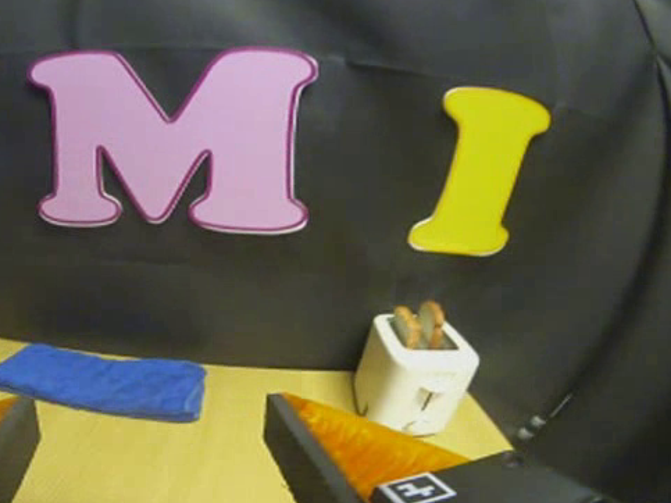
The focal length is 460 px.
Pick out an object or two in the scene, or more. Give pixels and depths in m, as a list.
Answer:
- wooden tabletop (174,496): 0.433 m

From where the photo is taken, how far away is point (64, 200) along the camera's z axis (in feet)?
1.810

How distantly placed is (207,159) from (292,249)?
0.194 metres

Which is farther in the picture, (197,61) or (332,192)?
(332,192)

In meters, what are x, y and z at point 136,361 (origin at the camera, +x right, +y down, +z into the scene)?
(-0.334, 0.225, 0.699)

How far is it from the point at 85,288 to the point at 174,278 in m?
0.151

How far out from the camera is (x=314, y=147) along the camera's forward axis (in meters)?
0.604

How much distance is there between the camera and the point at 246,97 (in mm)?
558

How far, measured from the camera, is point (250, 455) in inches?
21.72

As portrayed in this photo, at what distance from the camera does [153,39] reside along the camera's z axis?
50.8 centimetres

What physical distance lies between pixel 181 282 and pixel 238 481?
1.133 feet

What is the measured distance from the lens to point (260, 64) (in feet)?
1.794

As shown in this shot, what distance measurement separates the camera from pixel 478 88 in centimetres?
61.9

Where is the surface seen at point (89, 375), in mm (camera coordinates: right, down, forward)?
(-396, 247, 636)

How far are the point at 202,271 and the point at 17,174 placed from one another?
0.333 meters

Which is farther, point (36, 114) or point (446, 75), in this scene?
point (446, 75)

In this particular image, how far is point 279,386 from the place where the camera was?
760 mm
